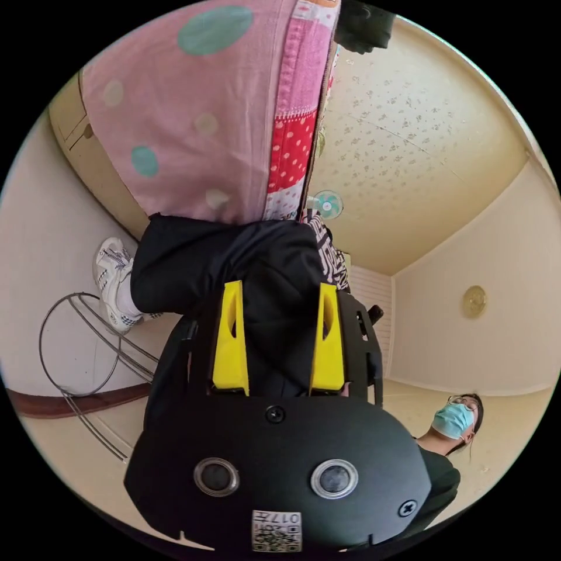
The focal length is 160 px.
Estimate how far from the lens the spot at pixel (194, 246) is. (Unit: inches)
12.0 in
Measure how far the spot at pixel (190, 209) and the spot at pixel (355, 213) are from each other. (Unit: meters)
2.896 m
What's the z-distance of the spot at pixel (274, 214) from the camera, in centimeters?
32.8 cm
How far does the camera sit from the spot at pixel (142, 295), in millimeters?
302 mm
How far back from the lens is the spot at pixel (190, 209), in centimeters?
29.6 cm
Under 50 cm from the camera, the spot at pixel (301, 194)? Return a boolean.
true
